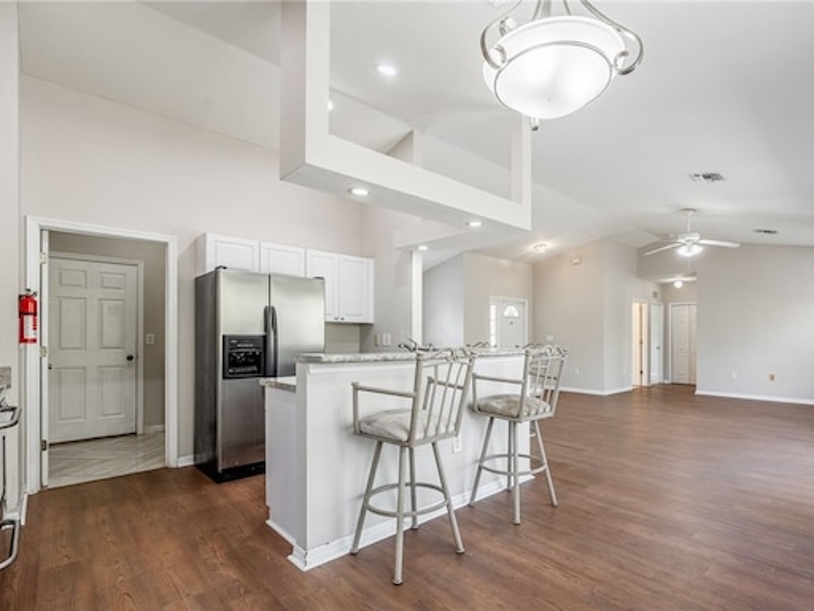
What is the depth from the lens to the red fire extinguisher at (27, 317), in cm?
280.8
